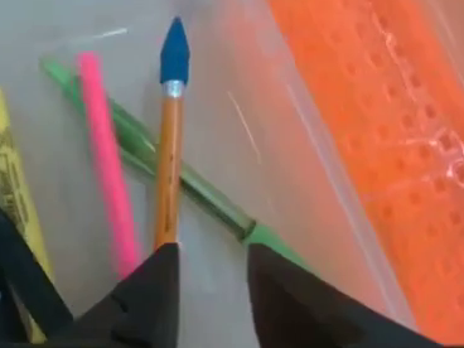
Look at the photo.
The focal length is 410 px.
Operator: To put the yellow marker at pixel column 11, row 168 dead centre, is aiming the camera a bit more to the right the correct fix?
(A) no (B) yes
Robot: A
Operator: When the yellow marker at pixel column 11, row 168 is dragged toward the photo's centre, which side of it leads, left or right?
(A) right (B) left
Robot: A
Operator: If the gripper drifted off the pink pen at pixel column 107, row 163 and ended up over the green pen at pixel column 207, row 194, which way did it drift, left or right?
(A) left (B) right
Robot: B
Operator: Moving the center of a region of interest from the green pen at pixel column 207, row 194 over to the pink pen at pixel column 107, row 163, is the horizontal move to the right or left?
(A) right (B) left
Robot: B
